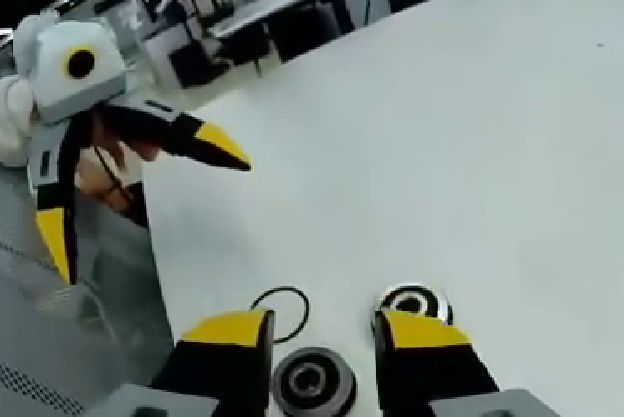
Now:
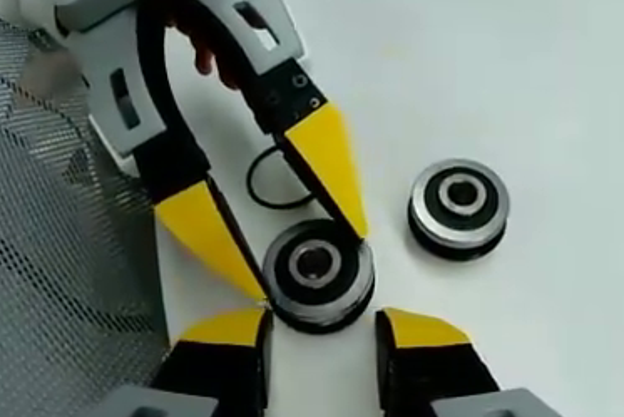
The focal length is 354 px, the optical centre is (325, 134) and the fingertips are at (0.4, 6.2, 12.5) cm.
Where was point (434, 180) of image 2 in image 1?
[386, 299]
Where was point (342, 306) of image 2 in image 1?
[331, 408]
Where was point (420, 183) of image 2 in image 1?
[379, 299]
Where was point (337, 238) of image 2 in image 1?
[321, 360]
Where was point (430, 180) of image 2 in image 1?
[384, 299]
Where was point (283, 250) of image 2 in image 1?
[282, 374]
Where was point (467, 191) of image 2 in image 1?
[412, 303]
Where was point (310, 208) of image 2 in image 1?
[299, 338]
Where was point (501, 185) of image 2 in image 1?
[439, 290]
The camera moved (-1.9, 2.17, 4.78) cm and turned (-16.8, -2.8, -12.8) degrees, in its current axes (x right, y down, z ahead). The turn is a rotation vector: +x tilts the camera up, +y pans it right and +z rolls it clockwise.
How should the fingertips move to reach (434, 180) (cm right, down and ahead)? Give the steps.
In image 1: (386, 299)
Lens distortion: significant, but it mostly cancels in the depth
Corrected for the turn = (386, 299) rotated by (16.8, 2.8, 12.8) degrees = (374, 197)
Parallax in x = 374 − 434 = -60 px
Pixels from centre = 374 − 325 = 49 px
Depth = (focal length × move right − pixels from centre × move ahead) ÷ parallax = (354 × (-1.9) − 49 × 4.78) ÷ (-60) = (-672.6 − 234.22) ÷ (-60) = -906.82 ÷ (-60) = 15.1 cm
Right of the camera ≈ 4.8 cm
Down from the camera ≈ 2.0 cm
Offset = (right, down, depth) − fingertips = (4.8, 2.0, 15.1) − (0.4, 6.2, 12.5) = (4.4, -4.2, 2.6) cm
Between the fingers? no
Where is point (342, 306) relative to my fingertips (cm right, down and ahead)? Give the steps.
In image 1: (331, 408)
Lens distortion: too large to triangulate
Depth by eye ≈ 11.3 cm
Right of the camera ≈ 0.6 cm
Down from the camera ≈ 6.0 cm
Offset = (right, down, depth) − fingertips = (0.6, 6.0, 11.3) − (0.4, 6.2, 12.5) = (0.2, -0.2, -1.2) cm
Between the fingers? yes
